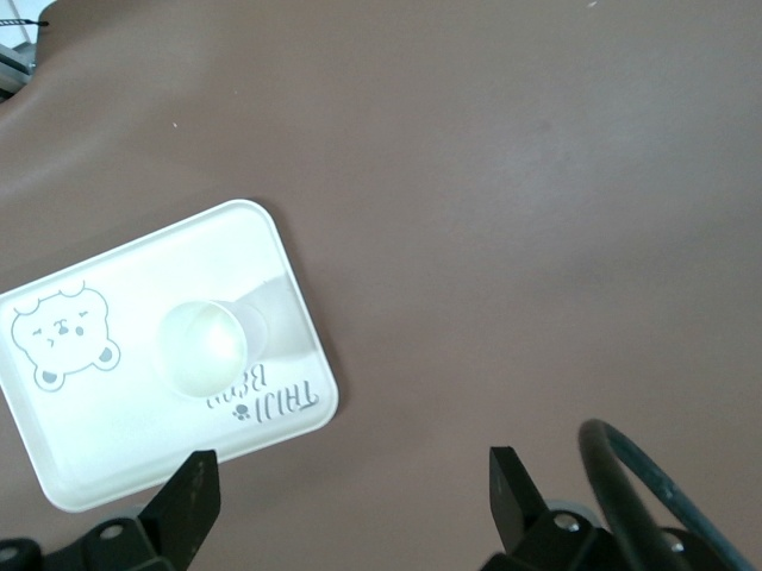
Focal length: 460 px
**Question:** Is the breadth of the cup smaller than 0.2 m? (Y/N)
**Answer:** Y

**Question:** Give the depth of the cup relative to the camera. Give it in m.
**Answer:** 0.420 m

